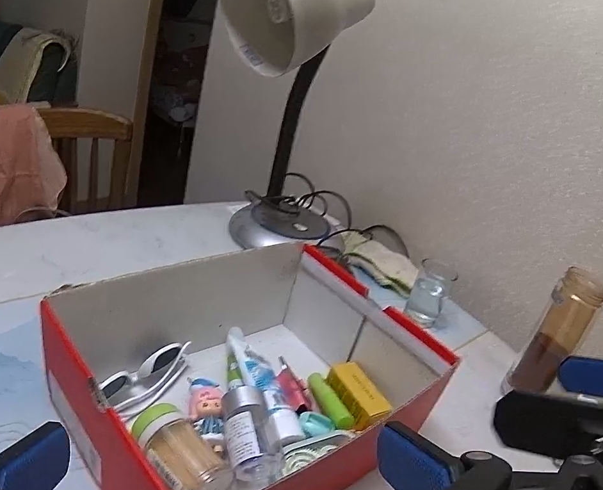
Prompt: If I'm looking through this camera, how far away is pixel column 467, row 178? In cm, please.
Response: 76.6 centimeters.

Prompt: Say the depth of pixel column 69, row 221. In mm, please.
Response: 652 millimeters.

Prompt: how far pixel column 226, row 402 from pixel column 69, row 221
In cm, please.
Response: 43.4 centimeters.

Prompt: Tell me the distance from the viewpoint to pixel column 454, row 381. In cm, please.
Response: 55.1 centimeters.

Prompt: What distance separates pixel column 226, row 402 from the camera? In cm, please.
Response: 36.6 centimeters.

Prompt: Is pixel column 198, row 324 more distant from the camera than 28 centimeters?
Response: Yes.

